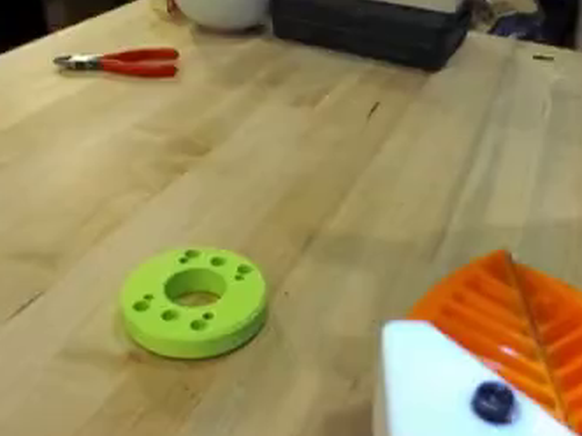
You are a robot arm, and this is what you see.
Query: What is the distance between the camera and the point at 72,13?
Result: Around 2046mm.
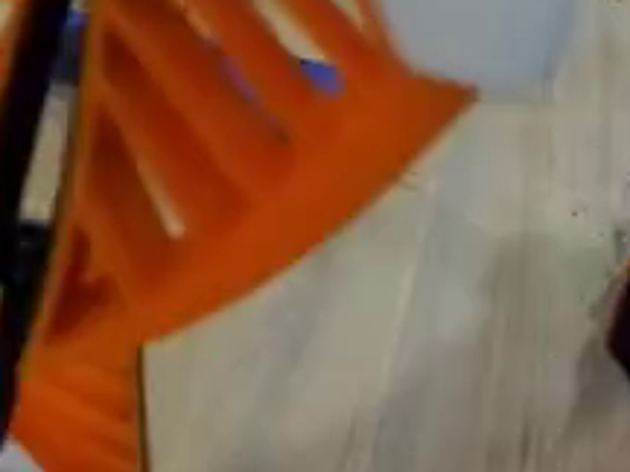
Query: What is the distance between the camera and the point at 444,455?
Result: Around 401mm.
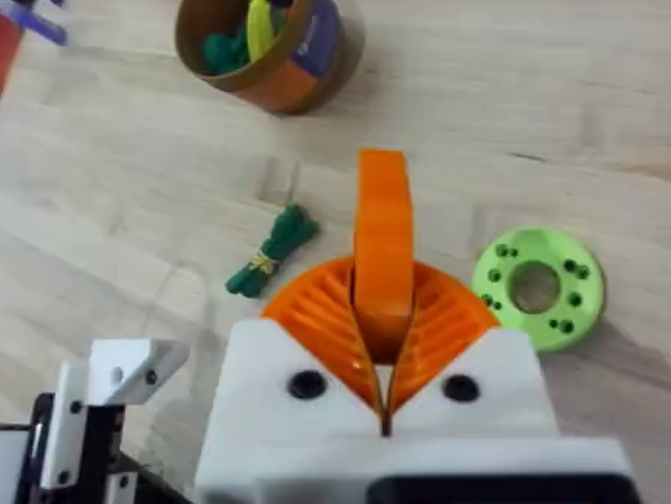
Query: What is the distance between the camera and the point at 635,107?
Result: Around 375mm.
